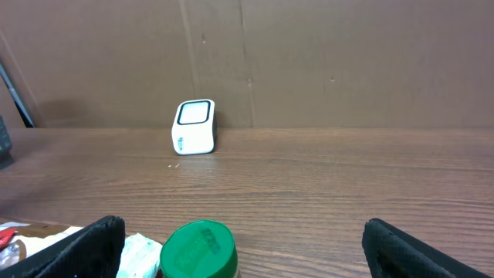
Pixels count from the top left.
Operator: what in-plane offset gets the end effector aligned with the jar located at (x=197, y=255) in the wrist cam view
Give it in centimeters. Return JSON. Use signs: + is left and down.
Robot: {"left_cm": 4.0, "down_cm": 10.8}
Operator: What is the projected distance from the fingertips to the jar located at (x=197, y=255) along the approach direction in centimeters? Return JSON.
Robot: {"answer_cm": 7.9}
